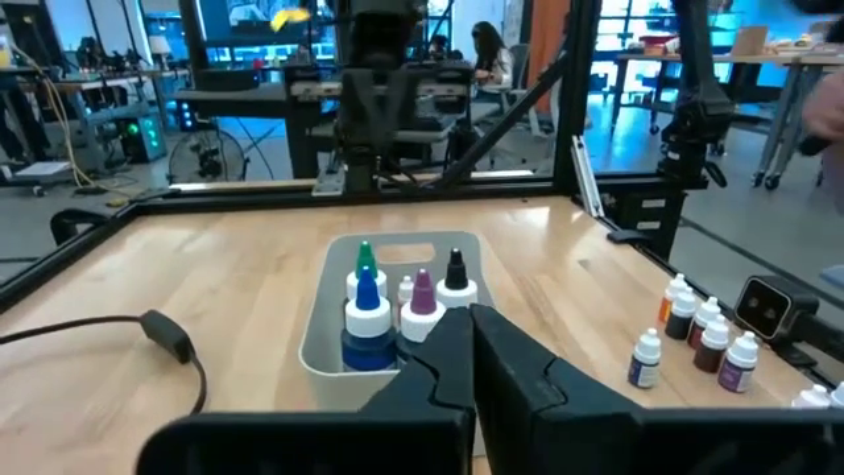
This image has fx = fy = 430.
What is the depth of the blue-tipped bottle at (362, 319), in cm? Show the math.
Actual size ≈ 2.7 cm
Edge pixels: (346, 319), (391, 319)
Size in pixels = 391 - 346 = 45 px
Depth = focal length × actual size / size in pixels = 430 × 2.7 / 45 = 25.8 cm
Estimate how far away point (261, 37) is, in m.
1.214
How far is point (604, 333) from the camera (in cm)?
40.2
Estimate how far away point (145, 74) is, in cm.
380.4
